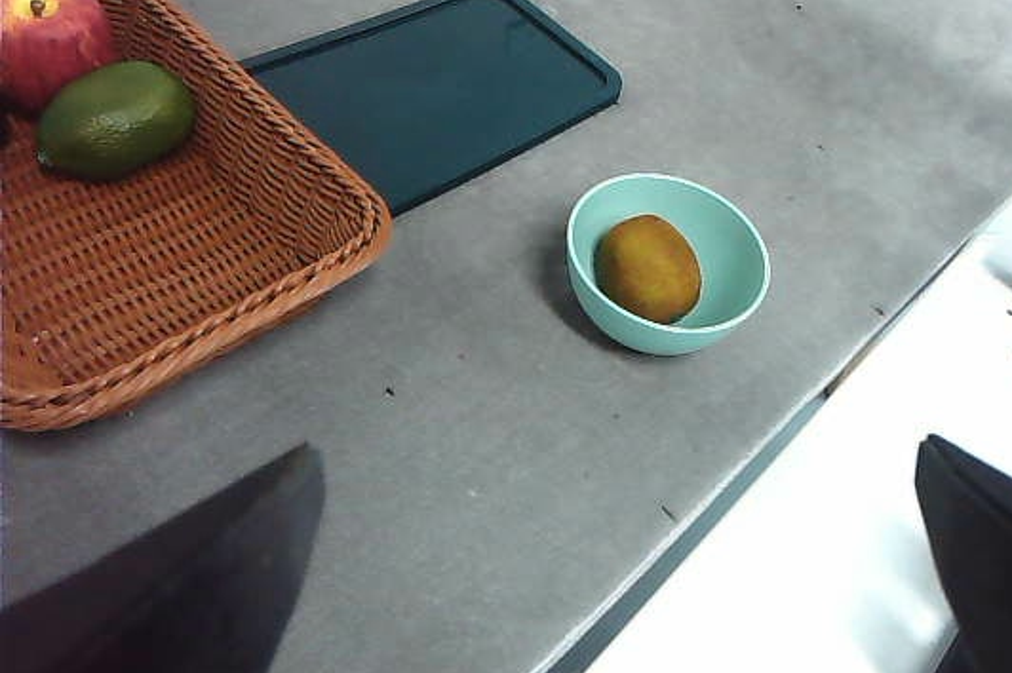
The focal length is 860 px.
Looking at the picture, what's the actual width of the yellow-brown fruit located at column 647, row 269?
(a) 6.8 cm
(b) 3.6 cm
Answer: (a) 6.8 cm
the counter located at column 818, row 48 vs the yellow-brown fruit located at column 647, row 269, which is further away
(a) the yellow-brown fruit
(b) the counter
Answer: (b) the counter
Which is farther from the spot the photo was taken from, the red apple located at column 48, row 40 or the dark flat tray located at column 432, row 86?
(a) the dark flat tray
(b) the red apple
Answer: (a) the dark flat tray
